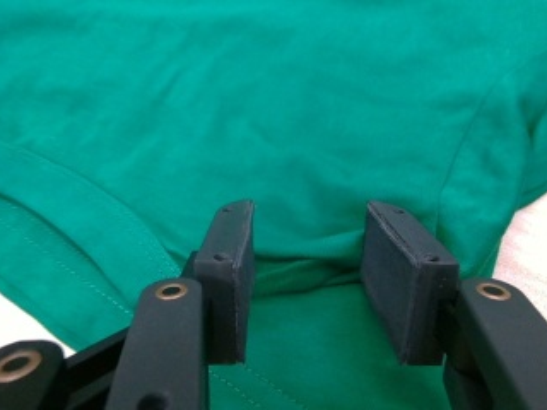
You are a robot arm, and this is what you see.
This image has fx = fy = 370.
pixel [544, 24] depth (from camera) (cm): 14.4
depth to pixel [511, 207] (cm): 11.0
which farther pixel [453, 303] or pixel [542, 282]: pixel [542, 282]
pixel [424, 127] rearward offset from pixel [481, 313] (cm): 6.5
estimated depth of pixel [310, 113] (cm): 13.6
